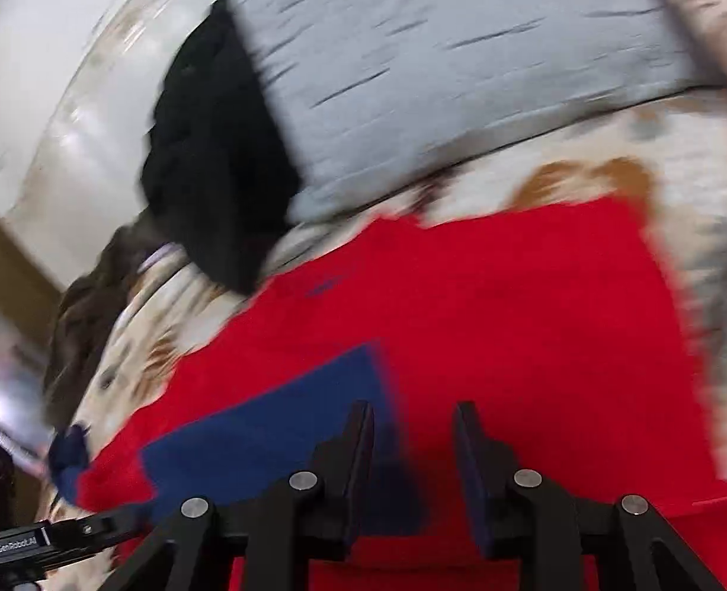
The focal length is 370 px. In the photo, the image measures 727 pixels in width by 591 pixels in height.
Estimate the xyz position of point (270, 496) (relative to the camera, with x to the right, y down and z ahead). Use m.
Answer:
(-0.022, 0.043, 0.070)

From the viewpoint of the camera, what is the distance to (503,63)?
24.0 centimetres

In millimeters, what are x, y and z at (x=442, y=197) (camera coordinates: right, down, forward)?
(63, -80, 284)

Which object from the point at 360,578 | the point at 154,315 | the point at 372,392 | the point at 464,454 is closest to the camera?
the point at 464,454

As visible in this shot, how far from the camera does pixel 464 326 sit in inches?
6.84

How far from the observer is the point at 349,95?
0.285m

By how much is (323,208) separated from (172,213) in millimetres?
228

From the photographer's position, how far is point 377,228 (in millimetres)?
247

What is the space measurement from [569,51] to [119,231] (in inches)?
31.75

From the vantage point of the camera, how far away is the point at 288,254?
0.379m

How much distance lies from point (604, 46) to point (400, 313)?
0.288m

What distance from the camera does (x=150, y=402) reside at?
353 millimetres

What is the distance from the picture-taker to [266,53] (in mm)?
305

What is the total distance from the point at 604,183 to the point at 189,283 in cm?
53.2

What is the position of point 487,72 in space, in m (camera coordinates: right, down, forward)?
(0.096, -0.185, 0.246)

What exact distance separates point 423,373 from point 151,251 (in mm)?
586

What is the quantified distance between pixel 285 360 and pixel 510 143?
0.835ft

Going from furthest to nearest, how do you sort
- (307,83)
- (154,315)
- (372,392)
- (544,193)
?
(154,315) → (307,83) → (544,193) → (372,392)

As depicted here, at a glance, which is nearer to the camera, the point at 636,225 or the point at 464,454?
the point at 464,454

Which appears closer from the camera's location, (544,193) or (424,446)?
(424,446)

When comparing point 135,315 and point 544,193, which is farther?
point 135,315

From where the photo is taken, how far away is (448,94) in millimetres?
262

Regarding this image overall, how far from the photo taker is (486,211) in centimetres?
24.0
